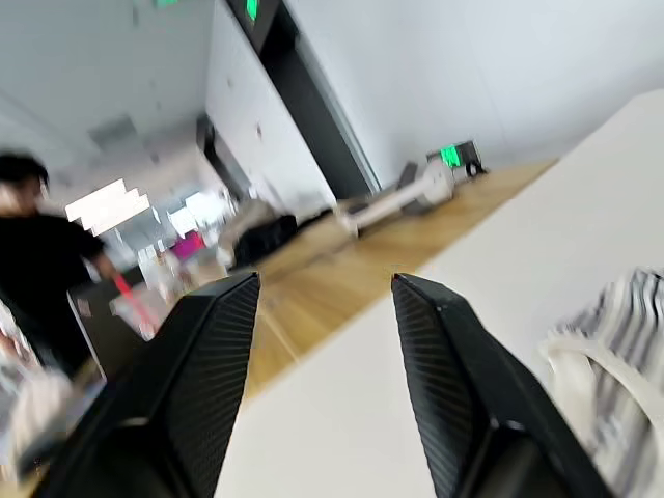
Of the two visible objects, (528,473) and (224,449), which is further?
(224,449)

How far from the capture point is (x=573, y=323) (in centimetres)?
26.7

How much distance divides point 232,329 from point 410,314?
1.83 inches

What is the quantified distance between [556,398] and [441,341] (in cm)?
20.3

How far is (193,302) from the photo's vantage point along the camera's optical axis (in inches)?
2.86

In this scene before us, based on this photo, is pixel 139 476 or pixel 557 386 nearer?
pixel 139 476

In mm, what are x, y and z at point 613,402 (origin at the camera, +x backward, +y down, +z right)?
(-194, 85, 173)

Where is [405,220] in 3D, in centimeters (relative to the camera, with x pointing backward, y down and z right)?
(-77.1, -11.1, 17.3)

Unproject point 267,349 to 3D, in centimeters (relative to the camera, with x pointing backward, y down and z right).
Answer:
(-51.8, 13.8, -11.2)

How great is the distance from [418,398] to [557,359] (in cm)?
21.1

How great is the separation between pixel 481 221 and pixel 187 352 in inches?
22.61

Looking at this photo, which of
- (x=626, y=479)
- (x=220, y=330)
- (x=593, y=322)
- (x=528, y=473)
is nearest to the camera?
(x=528, y=473)

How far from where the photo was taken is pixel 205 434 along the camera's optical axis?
64 millimetres

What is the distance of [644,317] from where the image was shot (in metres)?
0.236

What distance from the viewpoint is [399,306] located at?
0.095 metres

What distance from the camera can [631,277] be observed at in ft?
0.919

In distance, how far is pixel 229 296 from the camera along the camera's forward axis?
0.078m

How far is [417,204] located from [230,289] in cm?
71.4

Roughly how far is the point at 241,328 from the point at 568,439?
0.240 ft

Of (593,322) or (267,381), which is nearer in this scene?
(593,322)

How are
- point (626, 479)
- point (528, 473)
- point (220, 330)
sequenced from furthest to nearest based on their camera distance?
1. point (626, 479)
2. point (220, 330)
3. point (528, 473)

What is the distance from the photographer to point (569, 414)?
7.72 inches

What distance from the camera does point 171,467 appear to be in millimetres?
55
